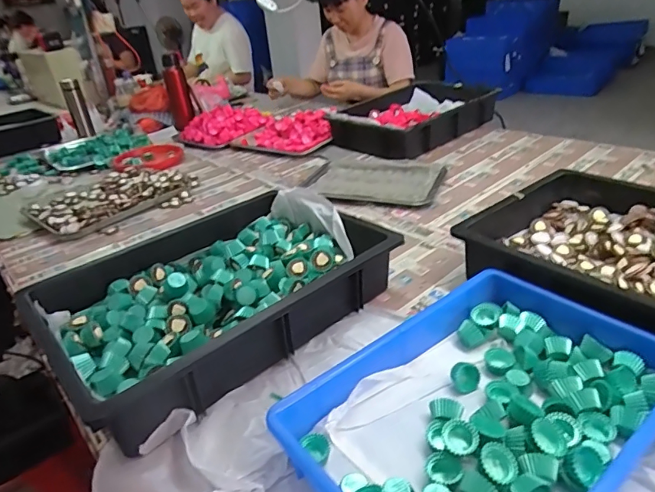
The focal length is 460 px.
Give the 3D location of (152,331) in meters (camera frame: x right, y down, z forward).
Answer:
(-0.216, 0.105, 0.562)

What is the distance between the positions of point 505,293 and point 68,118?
6.466ft

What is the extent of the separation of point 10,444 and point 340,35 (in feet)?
5.109

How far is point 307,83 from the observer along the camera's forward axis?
6.068ft

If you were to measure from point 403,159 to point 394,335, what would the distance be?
2.199ft

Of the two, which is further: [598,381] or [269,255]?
[269,255]

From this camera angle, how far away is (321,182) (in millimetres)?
1109

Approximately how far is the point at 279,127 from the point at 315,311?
101.5 cm

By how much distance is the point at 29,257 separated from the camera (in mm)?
927

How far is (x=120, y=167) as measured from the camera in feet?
4.312

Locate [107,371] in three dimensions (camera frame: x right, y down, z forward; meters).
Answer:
(-0.241, 0.137, 0.496)

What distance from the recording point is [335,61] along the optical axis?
1753mm

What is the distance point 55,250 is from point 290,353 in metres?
0.639

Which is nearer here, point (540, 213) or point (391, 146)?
point (540, 213)

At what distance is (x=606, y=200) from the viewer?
0.737 metres

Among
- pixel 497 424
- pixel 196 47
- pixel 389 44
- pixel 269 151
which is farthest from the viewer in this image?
pixel 196 47

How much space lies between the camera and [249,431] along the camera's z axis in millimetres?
470

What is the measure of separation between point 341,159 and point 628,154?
66.2cm

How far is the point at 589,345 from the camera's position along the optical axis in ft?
1.657

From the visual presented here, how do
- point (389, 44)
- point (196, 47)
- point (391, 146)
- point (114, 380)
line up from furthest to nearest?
1. point (196, 47)
2. point (389, 44)
3. point (391, 146)
4. point (114, 380)

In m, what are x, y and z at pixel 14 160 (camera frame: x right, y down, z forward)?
(-1.109, -0.302, 1.602)

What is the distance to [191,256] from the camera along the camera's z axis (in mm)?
755

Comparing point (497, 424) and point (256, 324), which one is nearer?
point (497, 424)
